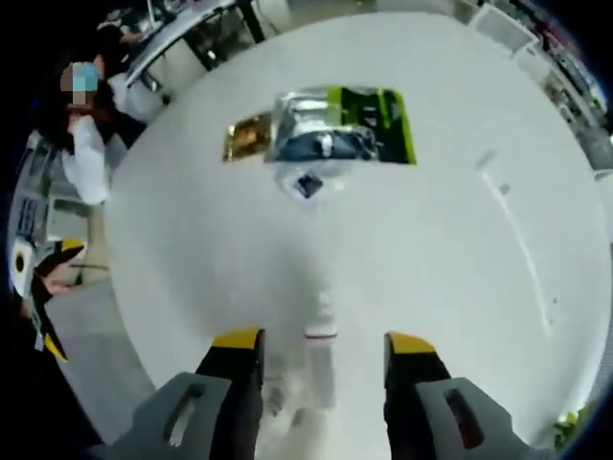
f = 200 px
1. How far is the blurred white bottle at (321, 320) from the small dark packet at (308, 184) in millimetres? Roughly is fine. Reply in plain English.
My estimate is 127 mm.
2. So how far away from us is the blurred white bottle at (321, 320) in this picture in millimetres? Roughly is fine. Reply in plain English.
Roughly 174 mm from the viewpoint.
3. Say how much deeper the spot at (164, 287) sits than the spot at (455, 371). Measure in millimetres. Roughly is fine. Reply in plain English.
54 mm, approximately.
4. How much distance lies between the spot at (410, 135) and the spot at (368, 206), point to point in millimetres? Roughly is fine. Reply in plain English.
I'd say 101 mm.
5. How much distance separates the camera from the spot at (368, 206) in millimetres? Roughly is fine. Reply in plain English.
It's about 183 mm away.
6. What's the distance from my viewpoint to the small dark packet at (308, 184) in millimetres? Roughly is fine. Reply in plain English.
Roughly 190 mm.
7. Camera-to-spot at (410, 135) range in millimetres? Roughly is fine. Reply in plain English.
187 mm.
